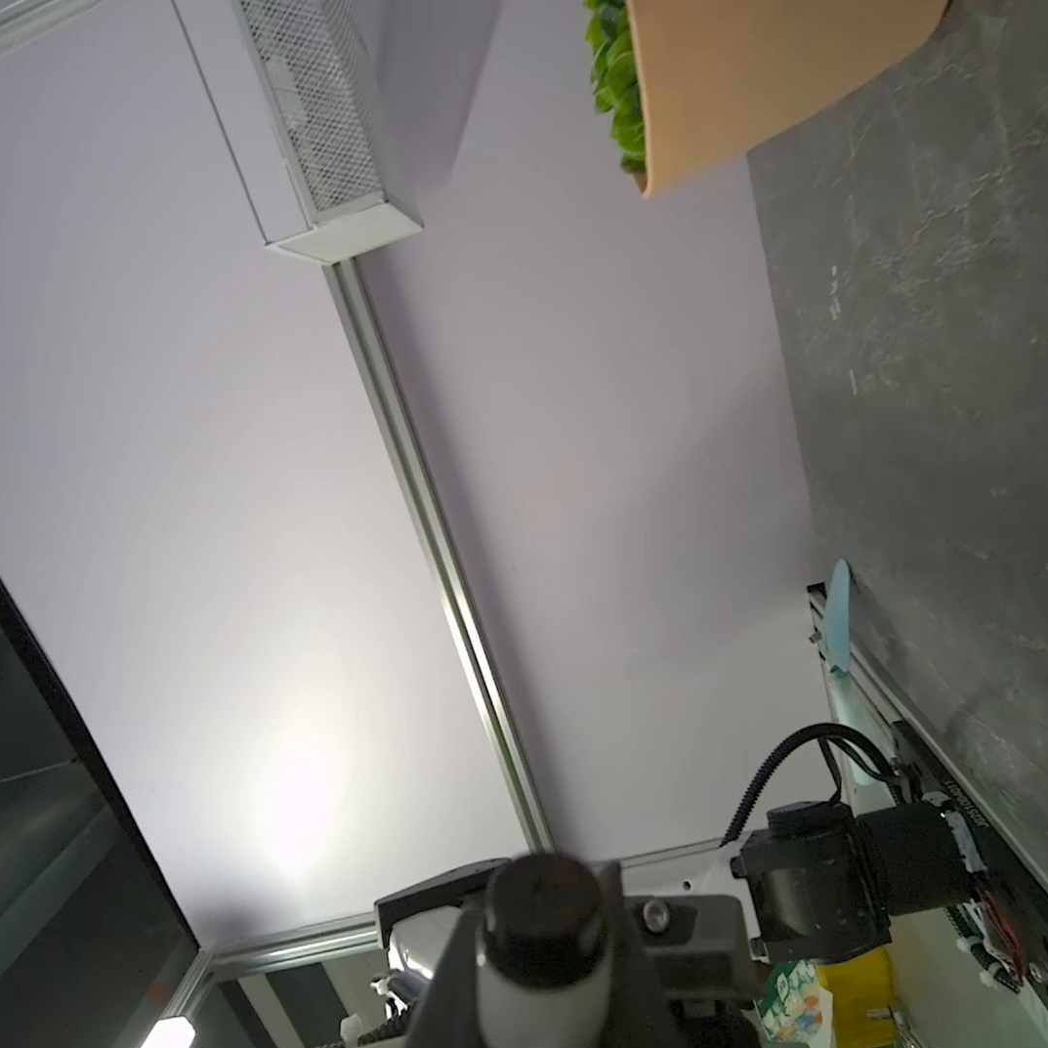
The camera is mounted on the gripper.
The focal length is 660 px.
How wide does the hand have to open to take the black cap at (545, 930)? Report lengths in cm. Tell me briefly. 1.1 cm or so.
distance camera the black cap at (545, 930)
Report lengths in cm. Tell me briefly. Looks like 6.1 cm.
